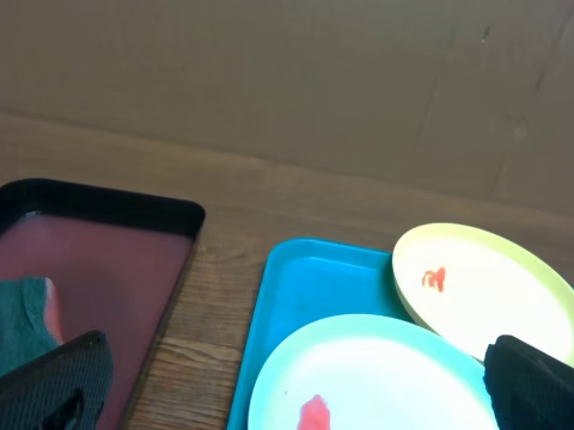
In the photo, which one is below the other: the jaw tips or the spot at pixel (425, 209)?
The jaw tips.

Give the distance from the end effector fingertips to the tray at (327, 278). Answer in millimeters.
About 286 mm.

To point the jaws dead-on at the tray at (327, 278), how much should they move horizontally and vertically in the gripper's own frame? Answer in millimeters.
26 mm right, 149 mm down.

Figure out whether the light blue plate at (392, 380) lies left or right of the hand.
Right.

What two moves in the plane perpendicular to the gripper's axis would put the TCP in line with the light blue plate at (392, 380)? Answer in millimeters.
69 mm right, 165 mm down.

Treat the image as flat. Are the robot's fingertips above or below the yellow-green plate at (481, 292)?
Below.

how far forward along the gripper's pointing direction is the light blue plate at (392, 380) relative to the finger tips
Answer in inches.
About 5 in.

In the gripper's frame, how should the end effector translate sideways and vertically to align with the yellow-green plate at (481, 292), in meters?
0.18 m right, 0.17 m down.

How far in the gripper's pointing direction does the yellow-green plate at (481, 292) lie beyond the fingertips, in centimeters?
About 25 cm.

